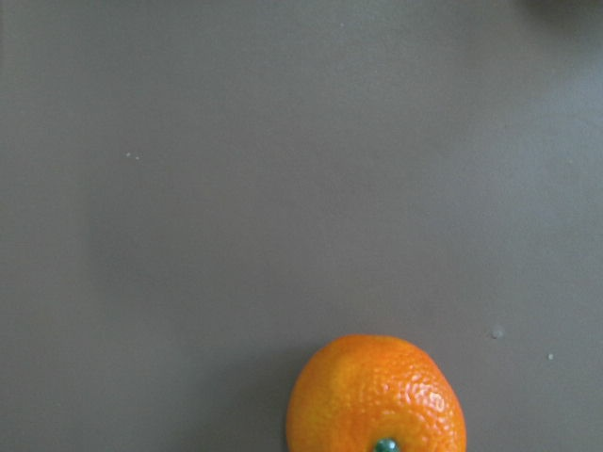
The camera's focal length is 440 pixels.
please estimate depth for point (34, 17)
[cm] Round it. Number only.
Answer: 23
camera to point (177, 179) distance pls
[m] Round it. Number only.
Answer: 0.22
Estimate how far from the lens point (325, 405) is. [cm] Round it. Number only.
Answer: 16
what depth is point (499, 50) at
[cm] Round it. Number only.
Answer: 22
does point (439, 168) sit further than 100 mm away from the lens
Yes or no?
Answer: Yes.
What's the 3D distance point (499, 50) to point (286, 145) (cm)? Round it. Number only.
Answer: 12
